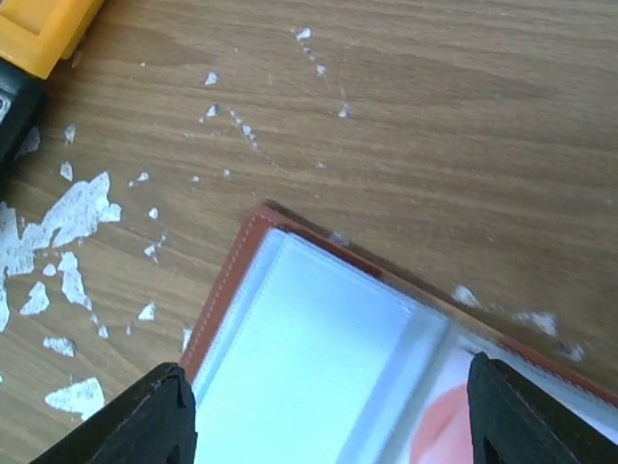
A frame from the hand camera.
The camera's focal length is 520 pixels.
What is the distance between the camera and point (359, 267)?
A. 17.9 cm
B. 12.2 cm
A
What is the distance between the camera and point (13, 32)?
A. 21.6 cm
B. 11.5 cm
A
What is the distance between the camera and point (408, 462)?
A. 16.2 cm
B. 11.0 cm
A
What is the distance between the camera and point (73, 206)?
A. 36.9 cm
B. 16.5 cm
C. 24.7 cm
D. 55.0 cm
C
